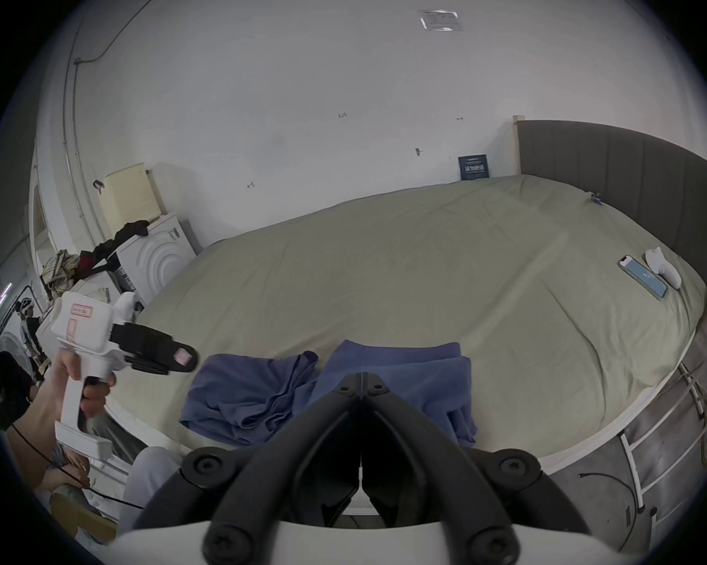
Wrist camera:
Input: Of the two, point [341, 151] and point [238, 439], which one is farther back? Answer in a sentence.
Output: Comparing how far point [341, 151] and point [238, 439] are from the camera, the farther is point [341, 151].
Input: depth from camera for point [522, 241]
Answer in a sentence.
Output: Along the camera's viewing axis, point [522, 241] is 40.8 centimetres out.
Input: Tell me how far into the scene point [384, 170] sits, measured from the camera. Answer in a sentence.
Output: Point [384, 170] is at a depth of 108.9 centimetres.
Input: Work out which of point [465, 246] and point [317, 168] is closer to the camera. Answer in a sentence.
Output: Of point [317, 168] and point [465, 246], the one nearer the lens is point [465, 246].
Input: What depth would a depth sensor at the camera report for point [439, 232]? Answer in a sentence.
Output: The depth at point [439, 232] is 54.5 centimetres.
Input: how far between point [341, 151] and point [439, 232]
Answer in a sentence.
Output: Measured in 3D, the distance from point [341, 151] to point [439, 232] is 81.0 centimetres.
